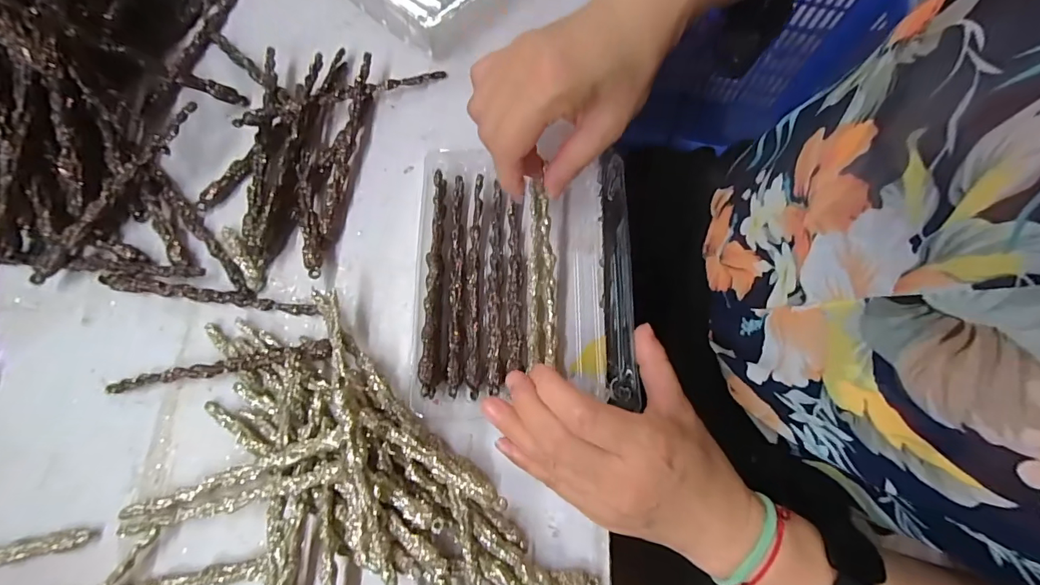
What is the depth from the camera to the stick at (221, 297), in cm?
30.4
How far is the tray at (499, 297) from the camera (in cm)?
30.6
